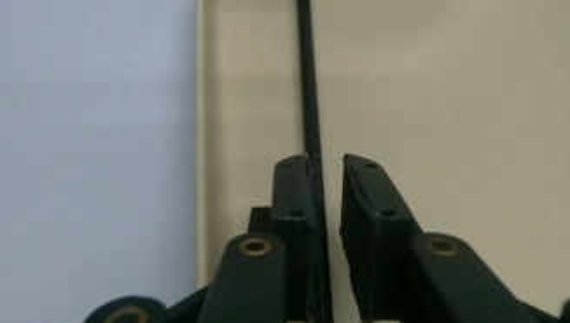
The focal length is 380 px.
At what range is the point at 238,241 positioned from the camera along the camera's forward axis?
7.2 cm

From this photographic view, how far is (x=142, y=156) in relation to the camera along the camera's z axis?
13.1cm

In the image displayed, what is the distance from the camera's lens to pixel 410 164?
13.8cm

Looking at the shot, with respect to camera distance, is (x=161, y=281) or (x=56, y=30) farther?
(x=56, y=30)

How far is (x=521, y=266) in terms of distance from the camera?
124 millimetres

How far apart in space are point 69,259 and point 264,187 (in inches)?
2.47

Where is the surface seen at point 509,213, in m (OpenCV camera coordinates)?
(0.079, 0.018, 0.132)

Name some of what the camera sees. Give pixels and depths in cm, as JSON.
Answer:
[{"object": "beige tray", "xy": [483, 88], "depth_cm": 16.4}, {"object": "thin black chopstick", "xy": [305, 68], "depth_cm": 15.6}]

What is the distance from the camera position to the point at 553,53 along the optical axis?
0.600ft

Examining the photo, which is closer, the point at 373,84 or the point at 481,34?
the point at 373,84

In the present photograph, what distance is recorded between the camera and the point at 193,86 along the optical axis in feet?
0.494

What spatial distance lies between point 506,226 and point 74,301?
0.138 m

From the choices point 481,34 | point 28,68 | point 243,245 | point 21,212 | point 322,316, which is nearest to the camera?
point 243,245

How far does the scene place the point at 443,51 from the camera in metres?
0.174

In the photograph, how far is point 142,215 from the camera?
0.394 feet

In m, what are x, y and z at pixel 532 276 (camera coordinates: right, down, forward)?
(0.081, 0.038, 0.122)

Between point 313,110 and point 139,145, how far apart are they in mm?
64
